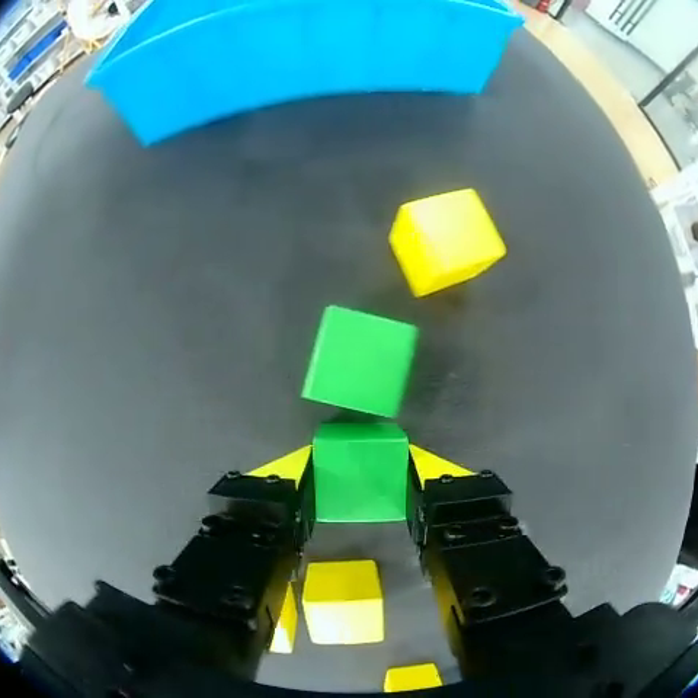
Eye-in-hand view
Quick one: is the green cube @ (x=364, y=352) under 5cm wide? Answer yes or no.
Yes
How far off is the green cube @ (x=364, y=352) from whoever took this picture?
9.1cm
